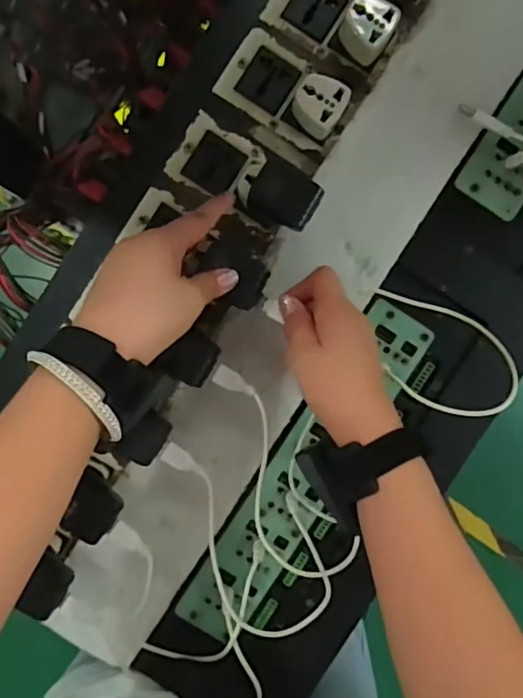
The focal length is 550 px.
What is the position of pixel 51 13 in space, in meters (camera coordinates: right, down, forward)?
(-0.182, -0.291, 0.469)

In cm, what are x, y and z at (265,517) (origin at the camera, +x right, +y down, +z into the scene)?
(0.3, 14.6, 47.6)

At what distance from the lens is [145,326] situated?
32.6cm

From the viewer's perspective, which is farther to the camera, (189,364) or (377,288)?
(377,288)

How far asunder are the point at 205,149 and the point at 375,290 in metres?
0.183

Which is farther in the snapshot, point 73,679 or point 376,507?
point 73,679

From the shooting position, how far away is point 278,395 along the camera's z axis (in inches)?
18.18

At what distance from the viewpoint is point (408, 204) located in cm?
44.7

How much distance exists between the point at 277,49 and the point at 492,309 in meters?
0.281

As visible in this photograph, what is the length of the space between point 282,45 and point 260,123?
65 mm

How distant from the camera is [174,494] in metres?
0.459

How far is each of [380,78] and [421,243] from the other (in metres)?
0.139

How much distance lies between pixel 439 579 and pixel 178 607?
240mm

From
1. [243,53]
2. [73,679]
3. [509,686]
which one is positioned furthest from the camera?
[73,679]

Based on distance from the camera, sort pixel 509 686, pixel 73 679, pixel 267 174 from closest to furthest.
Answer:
pixel 509 686, pixel 267 174, pixel 73 679

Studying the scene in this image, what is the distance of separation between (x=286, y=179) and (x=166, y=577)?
341 mm

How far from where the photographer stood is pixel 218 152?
45.0 centimetres

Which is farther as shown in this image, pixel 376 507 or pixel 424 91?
pixel 424 91

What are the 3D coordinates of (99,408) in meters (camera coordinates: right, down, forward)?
(-0.090, 0.033, 0.304)

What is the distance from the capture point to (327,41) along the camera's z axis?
44.4 centimetres

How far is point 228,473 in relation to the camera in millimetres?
464

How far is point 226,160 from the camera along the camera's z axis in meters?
0.451

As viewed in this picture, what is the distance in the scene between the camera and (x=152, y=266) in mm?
340
